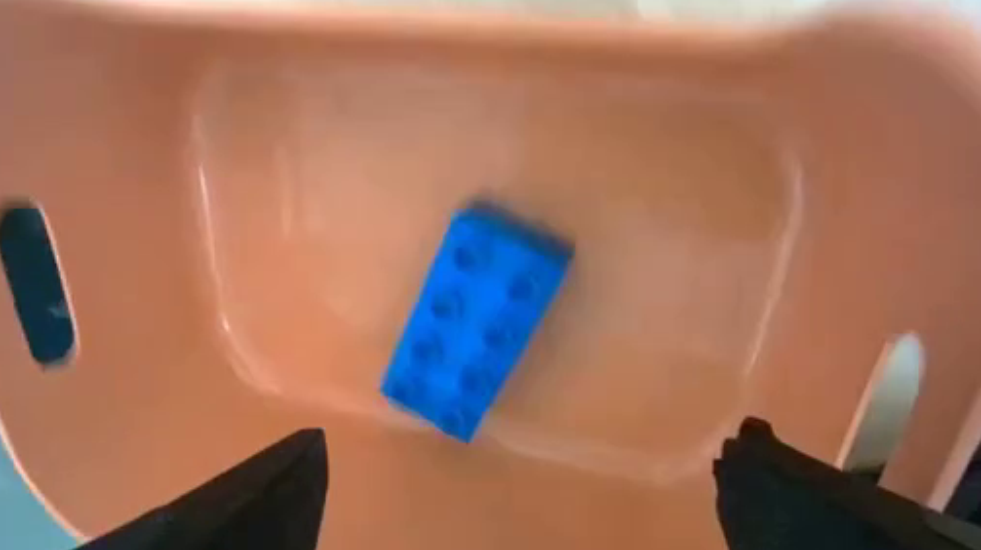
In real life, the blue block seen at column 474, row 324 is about 0.062 m long.
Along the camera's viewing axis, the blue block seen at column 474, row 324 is 0.163 m out.
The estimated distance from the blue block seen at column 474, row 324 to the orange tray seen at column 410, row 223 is 0.037 m.
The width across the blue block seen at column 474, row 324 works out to 0.031 m.
